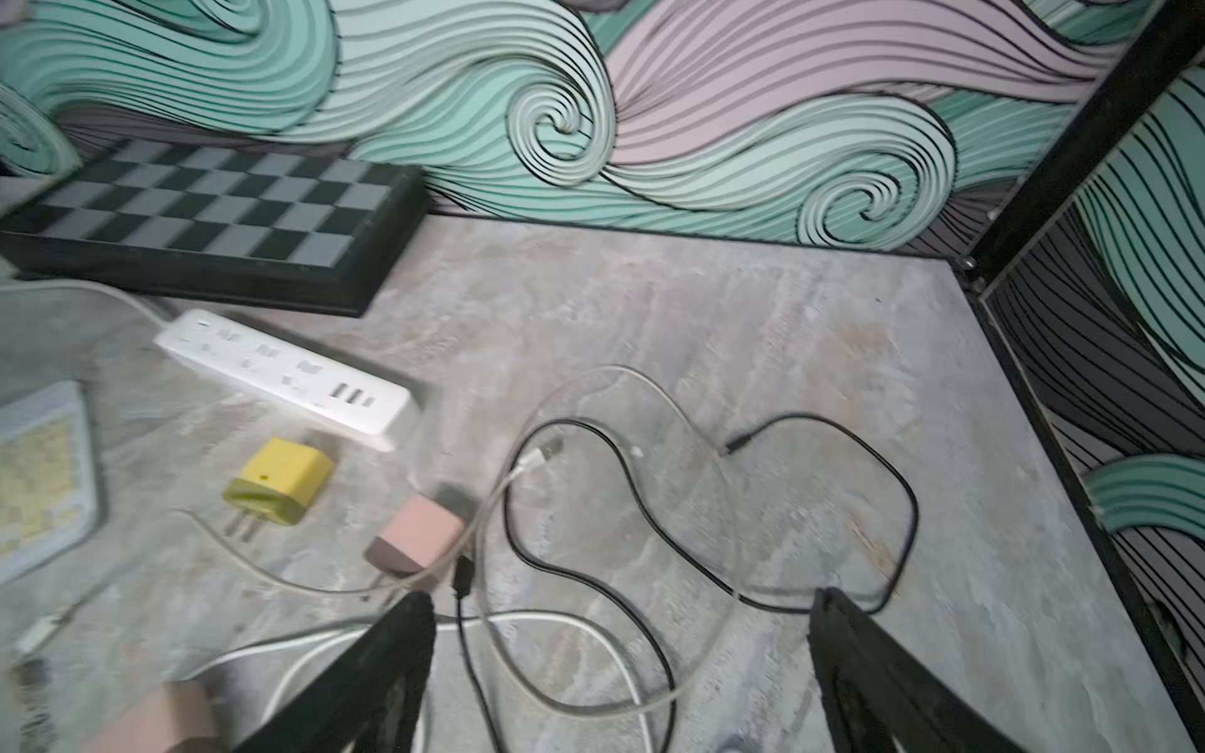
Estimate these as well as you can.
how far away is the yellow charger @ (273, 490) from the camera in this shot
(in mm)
272 millimeters
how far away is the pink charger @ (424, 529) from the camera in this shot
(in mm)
262 millimeters
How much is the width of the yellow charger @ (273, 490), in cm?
4.6 centimeters
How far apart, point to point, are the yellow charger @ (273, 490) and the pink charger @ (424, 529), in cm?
10.4 centimeters
